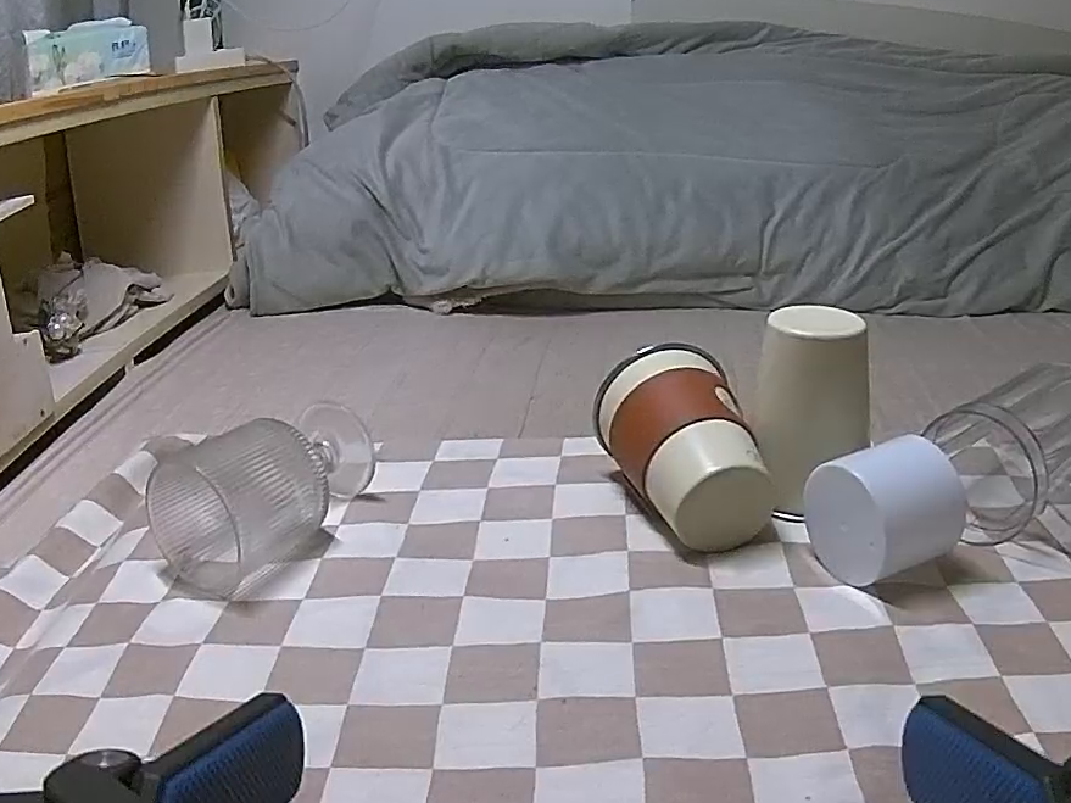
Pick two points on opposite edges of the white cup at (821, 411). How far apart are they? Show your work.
True span: about 6.8 cm
Endpoints: (747, 411), (869, 411)
Span in pixels = 869 - 747 = 122 px
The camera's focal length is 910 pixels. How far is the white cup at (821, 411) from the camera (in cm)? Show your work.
Depth = focal length * true span / span in pixels = 910 * 6.8 / 122 = 50.7 cm
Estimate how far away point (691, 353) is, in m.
0.511
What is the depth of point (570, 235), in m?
1.067
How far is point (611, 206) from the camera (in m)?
1.076
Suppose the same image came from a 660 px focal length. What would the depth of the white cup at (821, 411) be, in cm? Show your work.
Depth = focal length * true span / span in pixels = 660 * 6.8 / 122 = 36.8 cm
